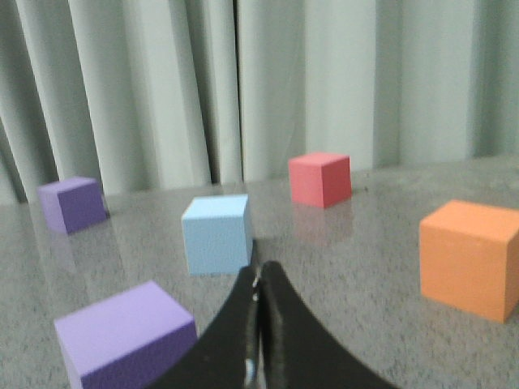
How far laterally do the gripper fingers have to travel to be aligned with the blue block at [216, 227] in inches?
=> 1.7 to the left
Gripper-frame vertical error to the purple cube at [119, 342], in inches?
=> 3.0 down
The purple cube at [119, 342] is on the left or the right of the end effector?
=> left
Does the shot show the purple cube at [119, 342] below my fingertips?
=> yes
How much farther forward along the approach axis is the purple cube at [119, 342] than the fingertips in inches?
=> 2.6
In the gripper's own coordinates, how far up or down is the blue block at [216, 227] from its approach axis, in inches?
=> 3.9 down
